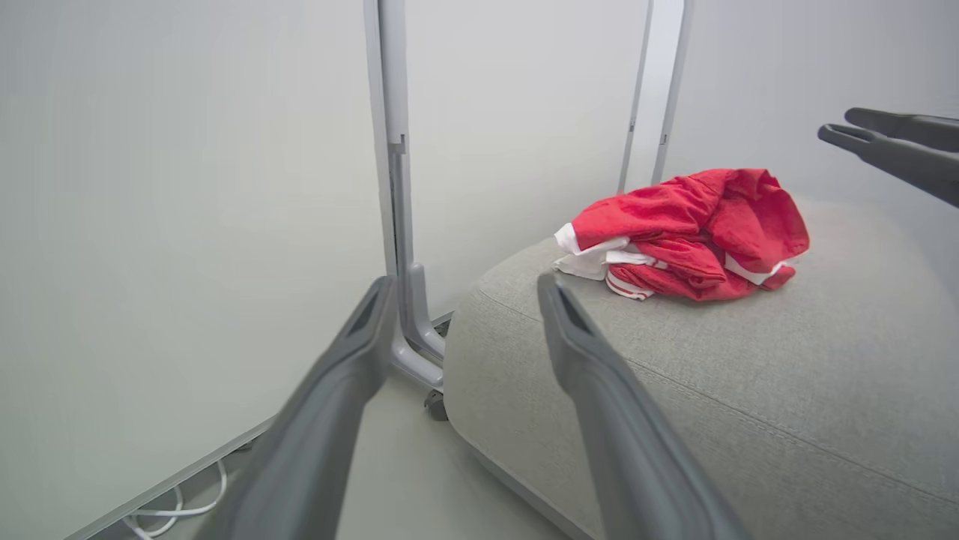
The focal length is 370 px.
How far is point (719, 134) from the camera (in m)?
1.12
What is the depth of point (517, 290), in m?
0.46
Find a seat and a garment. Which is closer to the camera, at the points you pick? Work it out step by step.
Seat: at (797, 376), depth ≈ 29.4 cm
Garment: at (697, 238), depth ≈ 40.0 cm
Comparison: 29.4 < 40.0
Closer: seat
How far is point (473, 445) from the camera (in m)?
0.51
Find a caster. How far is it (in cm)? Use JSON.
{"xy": [431, 402], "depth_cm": 69.9}
